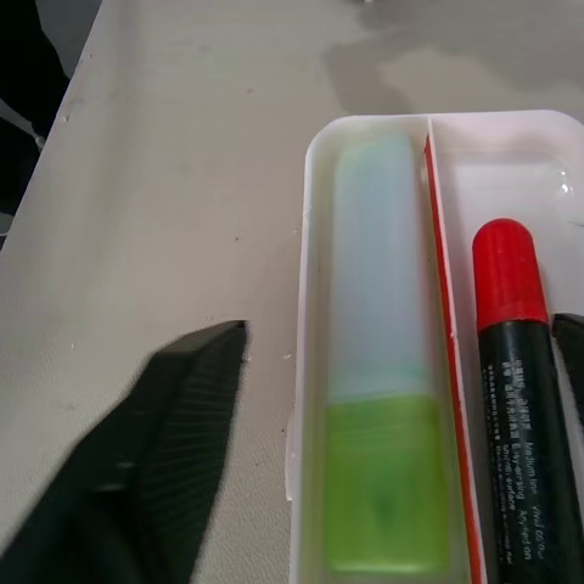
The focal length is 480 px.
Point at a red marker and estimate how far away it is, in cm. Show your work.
Position in the image: (542, 550)
Endpoints: (484, 410), (559, 398)
Span in pixels = sqrt((559 - 484)^2 + (410 - 398)^2) = 76 px
Physical span ≈ 1.6 cm
Depth = focal length * physical span / span in pixels = 480 * 1.6 / 76 = 10.1 cm
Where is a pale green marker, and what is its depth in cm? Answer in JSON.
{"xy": [387, 498], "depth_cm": 9.8}
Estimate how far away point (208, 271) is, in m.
0.141
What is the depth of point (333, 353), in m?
0.115
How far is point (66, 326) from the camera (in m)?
0.135
